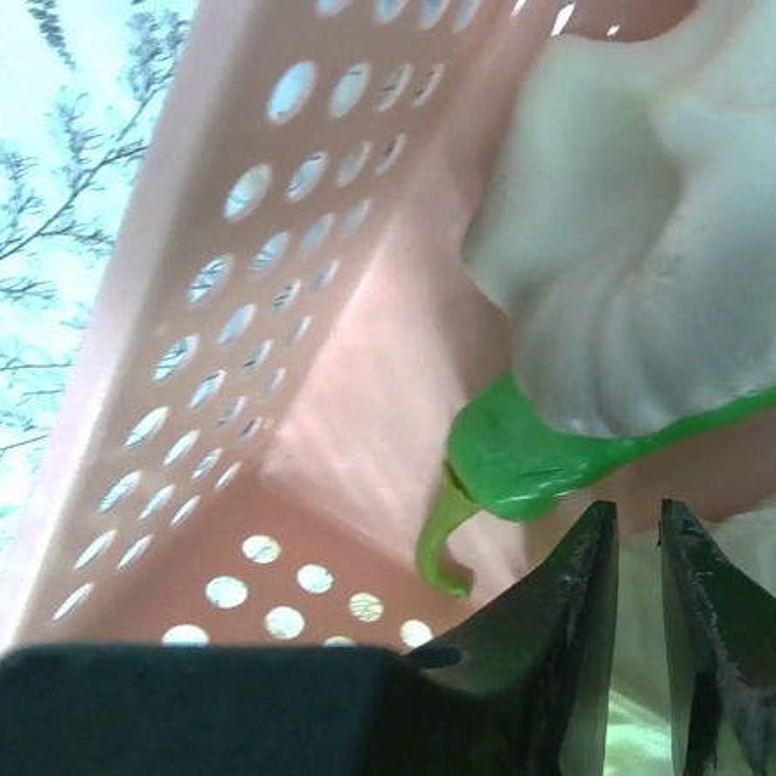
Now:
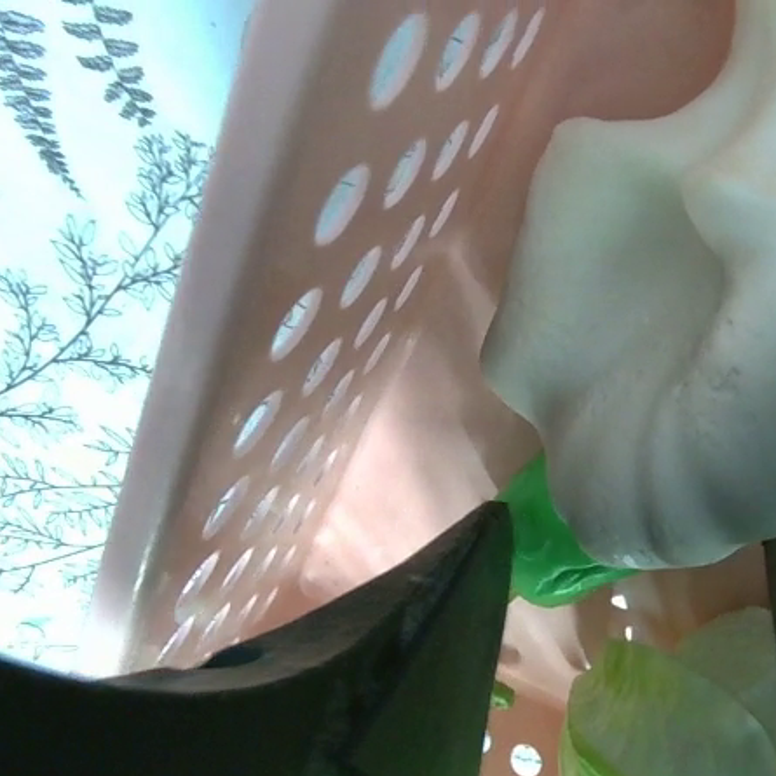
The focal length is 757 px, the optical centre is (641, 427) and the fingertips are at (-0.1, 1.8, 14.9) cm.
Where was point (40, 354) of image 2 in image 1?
[26, 227]
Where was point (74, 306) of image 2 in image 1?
[61, 178]
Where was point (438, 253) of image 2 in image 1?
[421, 143]
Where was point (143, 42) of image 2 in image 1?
out of view
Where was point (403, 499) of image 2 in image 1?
[373, 381]
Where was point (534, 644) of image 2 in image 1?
[480, 553]
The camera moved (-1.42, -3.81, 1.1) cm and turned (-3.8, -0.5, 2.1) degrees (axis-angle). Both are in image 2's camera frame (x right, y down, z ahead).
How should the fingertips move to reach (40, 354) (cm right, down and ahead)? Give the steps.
Match in image 1: (26, 227)
Lens distortion: small
Corrected for the turn = (26, 227) rotated by (3.8, 0.5, -2.1) degrees = (17, 197)
Disparity in y = 197 − 354 = -157 px
Pixels from centre = 197 − 427 = -230 px
Depth = (focal length × move down − pixels from centre × move ahead) ÷ disparity = (757 × (-3.81) − (-230) × 1.1) ÷ (-157) = (-2884.17 − (-253)) ÷ (-157) = -2631.17 ÷ (-157) = 16.8 cm
Right of the camera ≈ -13.5 cm
Down from the camera ≈ -1.6 cm
From the fingertips = (right, down, depth) − fingertips = (-13.5, -1.6, 16.8) − (-0.1, 1.8, 14.9) = (-13.4, -3.4, 1.9) cm
If I closed now, would that point be between the fingertips? no
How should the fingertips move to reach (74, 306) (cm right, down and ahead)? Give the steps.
Match in image 1: (61, 178)
Lens distortion: small
Corrected for the turn = (61, 178) rotated by (3.8, 0.5, -2.1) degrees = (48, 145)
Disparity in y = 145 − 306 = -161 px
Pixels from centre = 145 − 427 = -282 px
Depth = (focal length × move down − pixels from centre × move ahead) ÷ disparity = (757 × (-3.81) − (-282) × 1.1) ÷ (-161) = (-2884.17 − (-310.2)) ÷ (-161) = -2573.97 ÷ (-161) = 16.0 cm
Right of the camera ≈ -12.2 cm
Down from the camera ≈ -2.6 cm
From the fingertips = (right, down, depth) − fingertips = (-12.2, -2.6, 16.0) − (-0.1, 1.8, 14.9) = (-12.1, -4.4, 1.1) cm
If I closed now, would that point be between the fingertips? no
